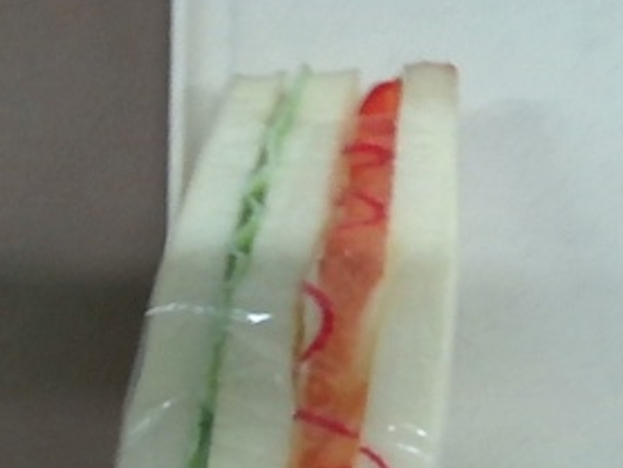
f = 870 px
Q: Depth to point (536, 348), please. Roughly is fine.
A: 20 cm
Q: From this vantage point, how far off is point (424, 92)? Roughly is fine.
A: 16 cm
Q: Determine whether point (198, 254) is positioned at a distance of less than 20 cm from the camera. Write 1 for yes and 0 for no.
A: 1
